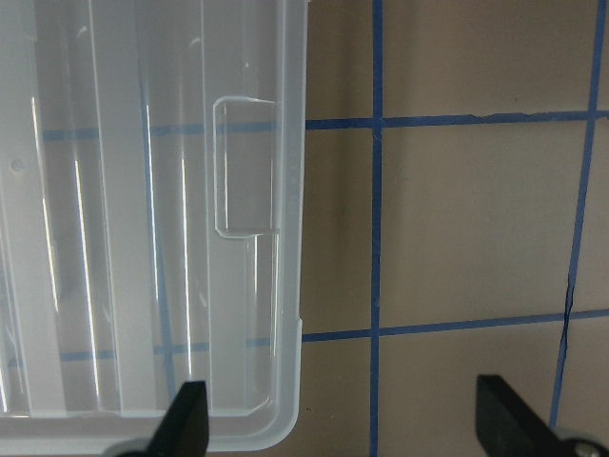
Which is nearer to the camera, would you say: the point at x=367, y=130 or the point at x=285, y=109? the point at x=285, y=109
Distance of the point at x=507, y=286 from the lens? Report lengths in centimetres. about 52.2 cm
Compare the point at x=409, y=149 with the point at x=439, y=370: which one is closer to the camera? the point at x=409, y=149
How far off is the point at x=584, y=175 from the point at x=367, y=130? Report lengths in centimetres. about 25.7 cm
